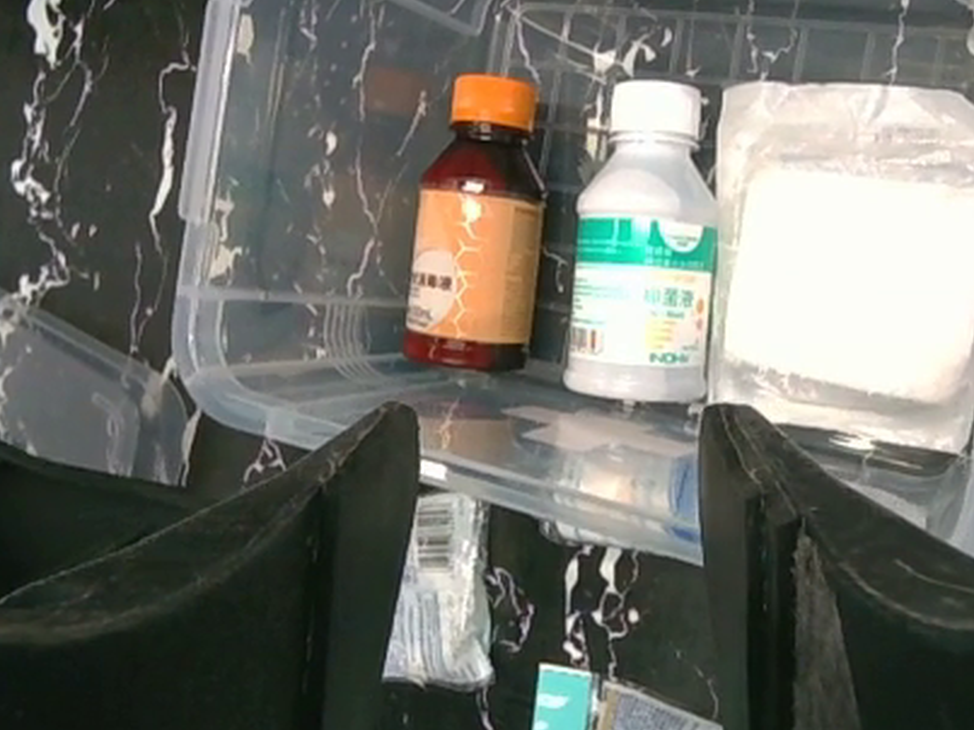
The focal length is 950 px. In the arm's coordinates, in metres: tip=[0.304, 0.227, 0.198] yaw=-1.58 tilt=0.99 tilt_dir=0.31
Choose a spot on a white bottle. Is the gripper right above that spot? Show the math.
White bottle: pixel (641, 305)
Where the gripper would land: (800, 385)
Error right in the picture ≈ -0.041 m
Error up in the picture ≈ 0.024 m
Picture right, in the arm's axes = (cos(yaw), sin(yaw)) = (cos(-1.58), sin(-1.58)) = (-0.009, -1.000)
Picture up, in the arm's axes = (-sin(yaw), cos(yaw)) = (1.000, -0.009)
Move = error right × picture right + error up × picture up = -0.041 × (-0.009, -1.000) + 0.024 × (1.000, -0.009) = (0.024, 0.041) m
Target = tip + move = (0.304, 0.227) + (0.024, 0.041) = (0.328, 0.268) m
Distance to move = √(0.024² + 0.041²) = 0.048 m
Lined up (within 0.02 m)? 0.048 ≥ 0.02, so no
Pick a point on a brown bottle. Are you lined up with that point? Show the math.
Brown bottle: pixel (479, 194)
Where the gripper would land: (800, 385)
Error right in the picture ≈ -0.098 m
Error up in the picture ≈ 0.061 m
Picture right, in the arm's axes = (cos(yaw), sin(yaw)) = (cos(-1.58), sin(-1.58)) = (-0.009, -1.000)
Picture up, in the arm's axes = (-sin(yaw), cos(yaw)) = (1.000, -0.009)
Move = error right × picture right + error up × picture up = -0.098 × (-0.009, -1.000) + 0.061 × (1.000, -0.009) = (0.062, 0.097) m
Target = tip + move = (0.304, 0.227) + (0.062, 0.097) = (0.366, 0.324) m
Distance to move = √(0.062² + 0.097²) = 0.115 m
Lined up (within 0.02 m)? 0.115 ≥ 0.02, so no
